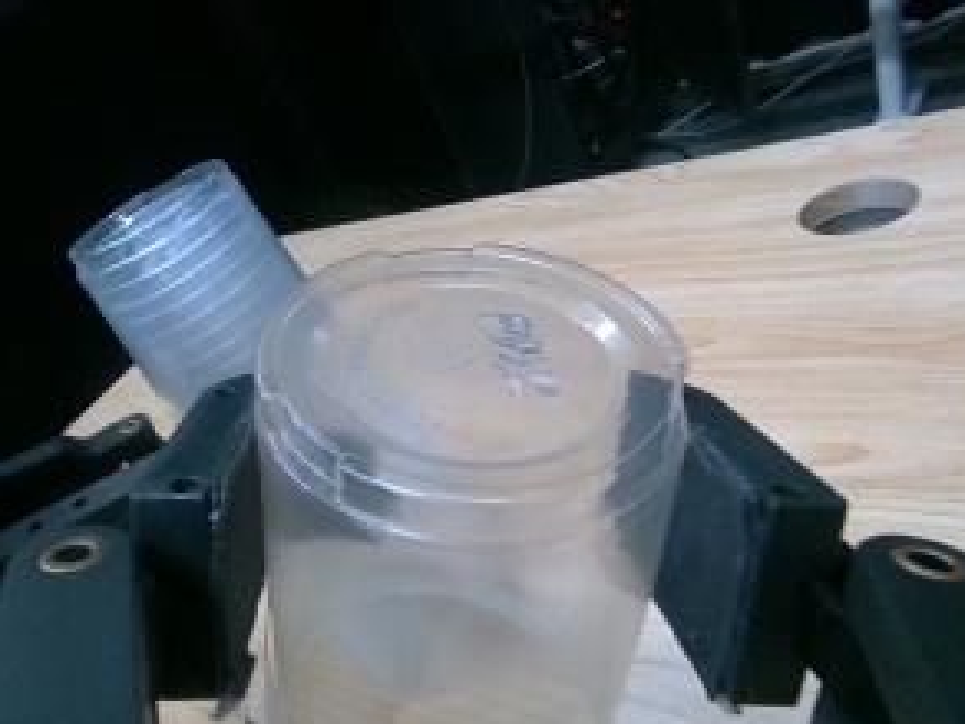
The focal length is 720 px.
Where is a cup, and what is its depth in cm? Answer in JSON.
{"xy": [183, 262], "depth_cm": 17.9}
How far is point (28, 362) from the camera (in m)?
1.109
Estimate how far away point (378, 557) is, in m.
0.073
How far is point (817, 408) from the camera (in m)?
0.271
